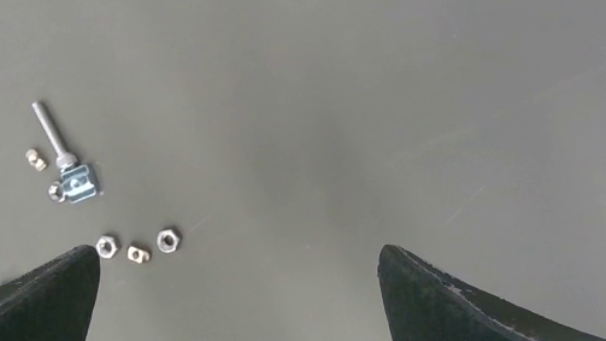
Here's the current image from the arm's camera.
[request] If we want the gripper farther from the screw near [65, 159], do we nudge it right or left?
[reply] right
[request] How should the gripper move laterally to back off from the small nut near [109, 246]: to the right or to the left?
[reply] right
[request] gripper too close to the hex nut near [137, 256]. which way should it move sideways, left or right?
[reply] right
